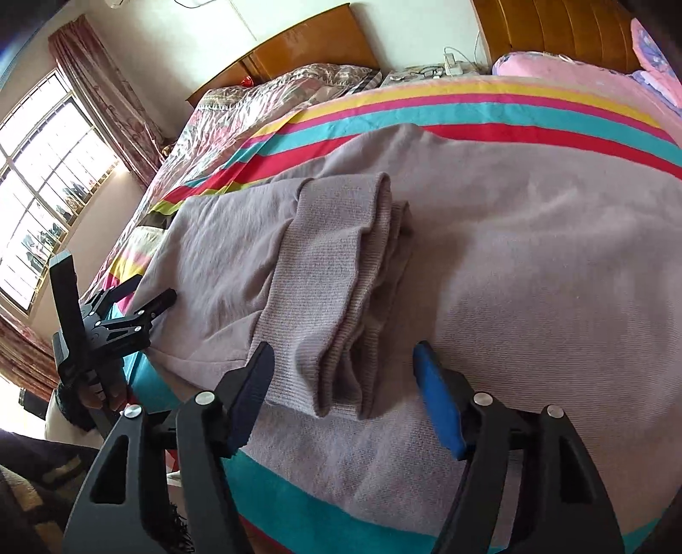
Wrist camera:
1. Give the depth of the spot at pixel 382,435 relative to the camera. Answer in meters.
0.105 m.
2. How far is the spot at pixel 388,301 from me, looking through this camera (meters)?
0.140 m.
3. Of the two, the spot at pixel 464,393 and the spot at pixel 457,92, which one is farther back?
The spot at pixel 457,92.
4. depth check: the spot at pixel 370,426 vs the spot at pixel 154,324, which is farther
The spot at pixel 154,324.
